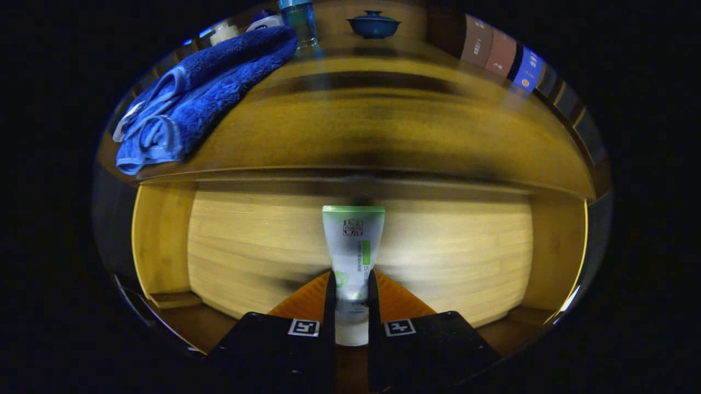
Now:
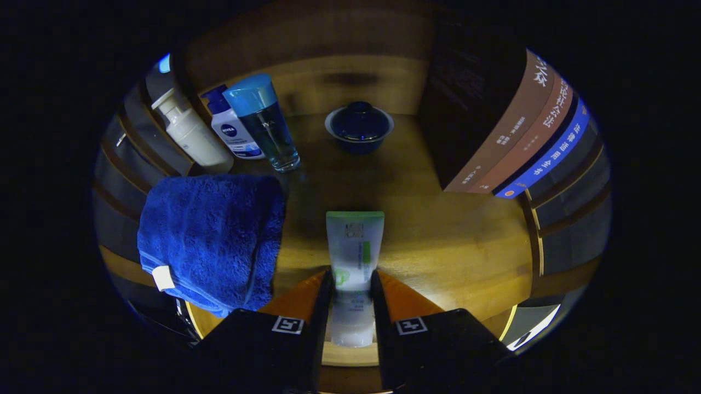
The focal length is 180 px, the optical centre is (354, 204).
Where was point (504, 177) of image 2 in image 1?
[508, 59]
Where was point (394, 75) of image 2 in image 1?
out of view
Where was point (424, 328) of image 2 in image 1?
on the gripper
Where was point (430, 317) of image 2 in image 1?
on the gripper
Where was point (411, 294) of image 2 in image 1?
on the gripper
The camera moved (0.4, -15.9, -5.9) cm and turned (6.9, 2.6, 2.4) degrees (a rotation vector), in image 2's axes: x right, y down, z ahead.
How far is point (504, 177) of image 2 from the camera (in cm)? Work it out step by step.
In image 1: (508, 59)
Lens distortion: too large to triangulate
Depth ≈ 14.3 cm
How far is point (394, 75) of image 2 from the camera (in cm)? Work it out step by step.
In image 1: out of view, so can't triangulate
Depth ≈ 17.5 cm
